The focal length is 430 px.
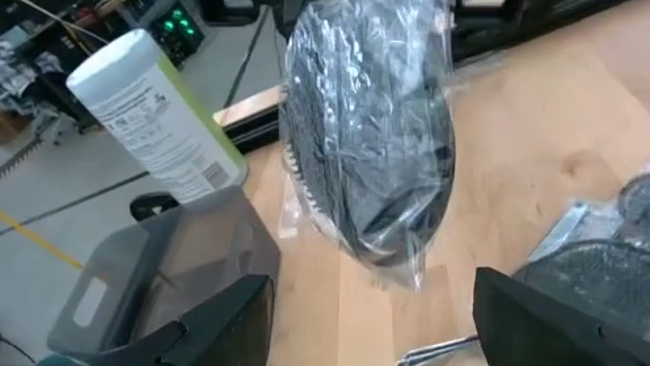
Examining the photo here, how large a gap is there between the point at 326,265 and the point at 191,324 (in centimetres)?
32.6

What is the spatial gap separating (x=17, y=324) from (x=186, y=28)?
10.837ft

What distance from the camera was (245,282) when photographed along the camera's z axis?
0.094 meters

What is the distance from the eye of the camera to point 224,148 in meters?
0.545

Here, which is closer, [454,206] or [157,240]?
[454,206]

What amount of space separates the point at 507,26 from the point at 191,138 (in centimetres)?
37.9

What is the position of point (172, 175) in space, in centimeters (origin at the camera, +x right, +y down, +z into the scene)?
(-18.6, -0.9, 52.1)

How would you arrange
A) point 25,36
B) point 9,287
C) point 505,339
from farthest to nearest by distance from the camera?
1. point 25,36
2. point 9,287
3. point 505,339

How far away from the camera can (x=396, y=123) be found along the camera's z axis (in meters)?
0.135

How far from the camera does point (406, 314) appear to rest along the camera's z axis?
1.041 feet

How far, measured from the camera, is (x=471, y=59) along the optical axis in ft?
1.685

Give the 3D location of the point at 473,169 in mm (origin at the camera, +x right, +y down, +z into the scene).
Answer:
(138, -12, 391)

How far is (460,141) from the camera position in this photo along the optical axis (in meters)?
0.427

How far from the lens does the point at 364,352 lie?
1.018ft

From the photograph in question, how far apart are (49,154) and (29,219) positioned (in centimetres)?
131.6

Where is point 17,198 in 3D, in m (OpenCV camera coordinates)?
(-2.836, 0.148, 3.930)

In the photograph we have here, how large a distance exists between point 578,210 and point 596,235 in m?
0.027

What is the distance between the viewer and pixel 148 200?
0.587 m

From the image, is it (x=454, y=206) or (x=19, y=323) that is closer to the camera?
(x=454, y=206)

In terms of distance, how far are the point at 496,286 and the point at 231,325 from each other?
2.22 inches

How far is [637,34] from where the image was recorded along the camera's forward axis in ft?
1.370

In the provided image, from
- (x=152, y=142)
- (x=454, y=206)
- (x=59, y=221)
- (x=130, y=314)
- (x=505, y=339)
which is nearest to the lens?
(x=505, y=339)
